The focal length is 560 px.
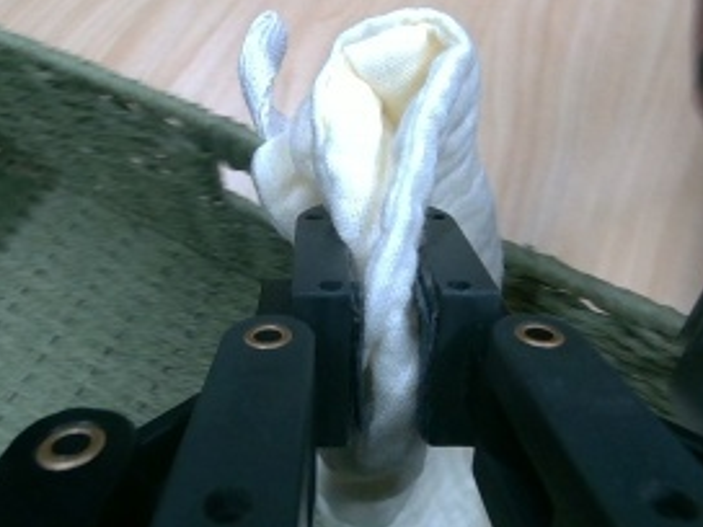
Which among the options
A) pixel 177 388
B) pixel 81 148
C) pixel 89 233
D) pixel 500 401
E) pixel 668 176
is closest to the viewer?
pixel 500 401

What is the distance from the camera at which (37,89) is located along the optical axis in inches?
7.31

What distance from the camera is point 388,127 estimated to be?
104mm

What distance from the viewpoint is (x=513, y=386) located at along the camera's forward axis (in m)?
0.069

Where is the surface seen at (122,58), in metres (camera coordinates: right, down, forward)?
(-0.134, -0.120, 0.318)

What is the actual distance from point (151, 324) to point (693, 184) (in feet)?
0.941

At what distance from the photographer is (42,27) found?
325 millimetres

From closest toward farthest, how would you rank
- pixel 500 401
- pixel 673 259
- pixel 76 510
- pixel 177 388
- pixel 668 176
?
1. pixel 76 510
2. pixel 500 401
3. pixel 177 388
4. pixel 673 259
5. pixel 668 176

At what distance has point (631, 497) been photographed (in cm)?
5.1

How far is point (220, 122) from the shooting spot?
15.6 centimetres

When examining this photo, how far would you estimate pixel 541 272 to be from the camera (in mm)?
146

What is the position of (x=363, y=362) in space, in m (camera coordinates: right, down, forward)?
(0.002, 0.016, 0.091)

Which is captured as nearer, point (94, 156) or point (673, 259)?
point (94, 156)

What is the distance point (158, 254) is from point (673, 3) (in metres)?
0.353

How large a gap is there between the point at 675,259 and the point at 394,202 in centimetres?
24.3

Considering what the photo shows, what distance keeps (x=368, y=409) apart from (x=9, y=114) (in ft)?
0.691

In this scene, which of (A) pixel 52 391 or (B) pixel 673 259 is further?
(B) pixel 673 259

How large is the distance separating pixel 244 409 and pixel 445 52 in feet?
0.245

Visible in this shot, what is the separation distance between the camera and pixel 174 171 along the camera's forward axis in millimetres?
193

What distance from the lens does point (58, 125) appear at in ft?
0.675

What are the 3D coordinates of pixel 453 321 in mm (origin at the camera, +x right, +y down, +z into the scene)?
(15, 9, 84)

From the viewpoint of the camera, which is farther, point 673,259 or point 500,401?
point 673,259
